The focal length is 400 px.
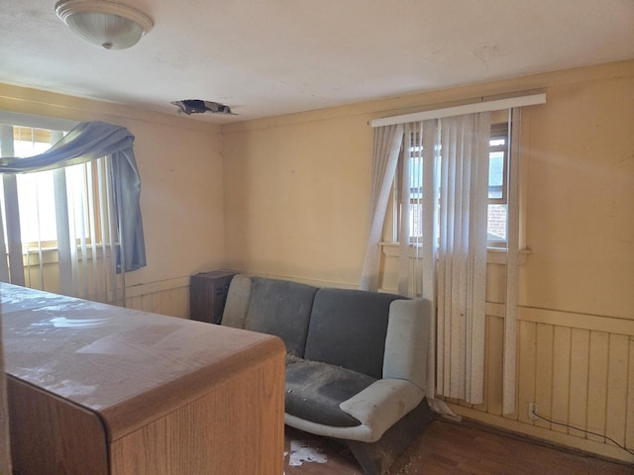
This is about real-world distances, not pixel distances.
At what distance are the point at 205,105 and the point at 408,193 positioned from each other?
1739 mm

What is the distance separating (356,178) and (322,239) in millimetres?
608

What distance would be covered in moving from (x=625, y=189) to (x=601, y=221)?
0.69 feet

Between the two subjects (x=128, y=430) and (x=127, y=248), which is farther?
(x=127, y=248)

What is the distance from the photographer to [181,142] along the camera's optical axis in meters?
3.62

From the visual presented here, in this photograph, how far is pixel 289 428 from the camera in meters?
2.74

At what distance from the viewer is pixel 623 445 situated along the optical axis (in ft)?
7.62

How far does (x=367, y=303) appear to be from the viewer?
2883 mm

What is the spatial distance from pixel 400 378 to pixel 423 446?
17.0 inches

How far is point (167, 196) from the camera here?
3533 mm

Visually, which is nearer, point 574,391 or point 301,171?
point 574,391

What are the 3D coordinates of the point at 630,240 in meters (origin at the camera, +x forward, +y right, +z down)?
(2.25, 1.78, 0.02)

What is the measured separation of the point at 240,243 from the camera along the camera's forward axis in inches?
156

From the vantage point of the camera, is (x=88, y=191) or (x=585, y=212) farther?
(x=88, y=191)

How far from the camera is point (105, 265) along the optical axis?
9.93ft

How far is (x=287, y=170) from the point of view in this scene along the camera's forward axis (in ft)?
11.7

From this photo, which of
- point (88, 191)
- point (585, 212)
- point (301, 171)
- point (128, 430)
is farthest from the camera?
point (301, 171)

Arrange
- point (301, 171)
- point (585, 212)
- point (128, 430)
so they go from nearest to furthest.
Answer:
point (128, 430)
point (585, 212)
point (301, 171)

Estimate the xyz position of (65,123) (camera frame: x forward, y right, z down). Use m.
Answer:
(2.78, -1.77, -0.80)

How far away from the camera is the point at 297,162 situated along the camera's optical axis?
138 inches

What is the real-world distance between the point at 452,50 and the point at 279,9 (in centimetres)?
96

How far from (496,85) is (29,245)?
326 centimetres

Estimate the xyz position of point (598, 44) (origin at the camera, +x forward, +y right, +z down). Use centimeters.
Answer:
(196, 139, -96)
